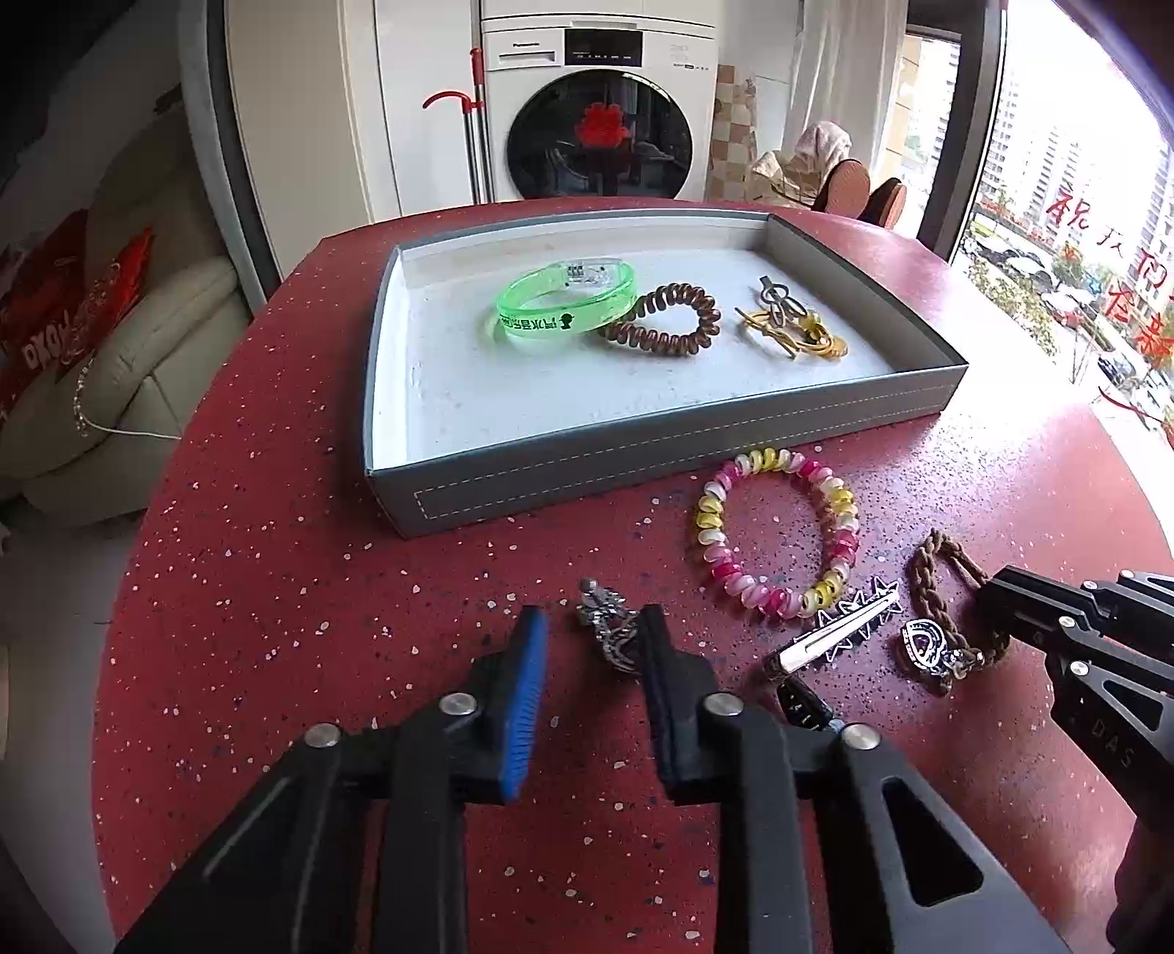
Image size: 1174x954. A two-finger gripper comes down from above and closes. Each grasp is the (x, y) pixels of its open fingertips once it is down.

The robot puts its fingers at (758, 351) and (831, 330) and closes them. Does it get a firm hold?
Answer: Yes

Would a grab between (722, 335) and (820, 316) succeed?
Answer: Yes

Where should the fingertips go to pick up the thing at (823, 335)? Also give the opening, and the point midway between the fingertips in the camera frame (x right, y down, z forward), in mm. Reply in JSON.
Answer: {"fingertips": [[772, 361], [852, 345]], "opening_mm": 67, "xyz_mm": [122, -82, 216]}

